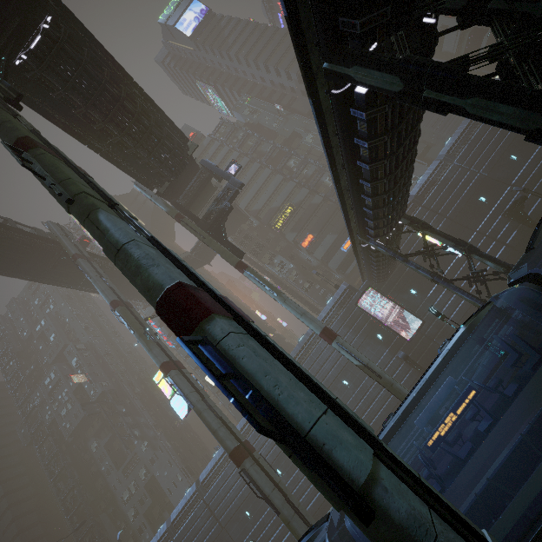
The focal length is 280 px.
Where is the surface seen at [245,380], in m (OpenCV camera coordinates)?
(-0.40, 1.73, 4.40)

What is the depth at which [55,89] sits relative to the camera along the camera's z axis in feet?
53.7

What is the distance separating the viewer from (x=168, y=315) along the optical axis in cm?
536

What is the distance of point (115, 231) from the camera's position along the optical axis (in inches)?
261

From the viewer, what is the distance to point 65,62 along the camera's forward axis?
15.7 metres

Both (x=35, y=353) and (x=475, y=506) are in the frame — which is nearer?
(x=475, y=506)

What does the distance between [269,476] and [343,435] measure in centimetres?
1927

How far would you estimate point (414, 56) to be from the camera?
20.5ft

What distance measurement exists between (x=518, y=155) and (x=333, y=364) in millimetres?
29839

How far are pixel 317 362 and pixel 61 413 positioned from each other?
2319 inches

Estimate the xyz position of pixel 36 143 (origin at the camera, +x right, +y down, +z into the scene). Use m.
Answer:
(-7.75, -4.20, 9.25)

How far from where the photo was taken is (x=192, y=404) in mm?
21525

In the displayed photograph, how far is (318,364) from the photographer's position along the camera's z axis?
31.2 meters

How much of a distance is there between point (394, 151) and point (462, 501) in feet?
38.0

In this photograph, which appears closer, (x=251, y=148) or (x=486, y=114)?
(x=486, y=114)

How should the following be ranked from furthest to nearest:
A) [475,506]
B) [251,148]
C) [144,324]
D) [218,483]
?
1. [251,148]
2. [218,483]
3. [144,324]
4. [475,506]

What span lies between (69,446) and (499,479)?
248 feet

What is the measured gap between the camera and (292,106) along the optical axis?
197 ft

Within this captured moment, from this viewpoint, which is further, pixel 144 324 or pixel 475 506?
pixel 144 324

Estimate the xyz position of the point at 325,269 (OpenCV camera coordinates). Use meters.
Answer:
(9.20, -0.22, 46.87)

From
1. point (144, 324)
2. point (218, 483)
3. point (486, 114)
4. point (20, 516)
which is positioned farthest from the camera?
point (20, 516)

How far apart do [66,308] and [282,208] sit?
199 ft

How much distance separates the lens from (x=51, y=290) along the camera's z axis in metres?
73.7
